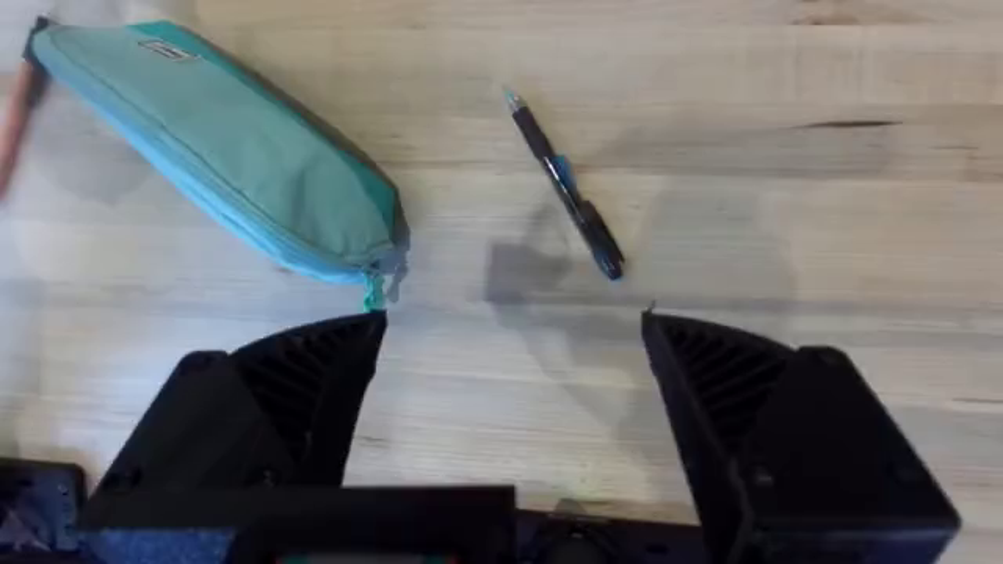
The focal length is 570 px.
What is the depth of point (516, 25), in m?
0.372
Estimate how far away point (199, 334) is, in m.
0.433
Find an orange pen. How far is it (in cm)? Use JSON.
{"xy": [22, 97], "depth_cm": 41.6}
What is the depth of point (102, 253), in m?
0.433
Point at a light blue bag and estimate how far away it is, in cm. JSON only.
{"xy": [220, 149], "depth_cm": 31.7}
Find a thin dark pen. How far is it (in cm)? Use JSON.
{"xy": [564, 185], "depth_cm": 37.4}
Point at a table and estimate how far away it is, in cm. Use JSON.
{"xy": [815, 141], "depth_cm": 35.9}
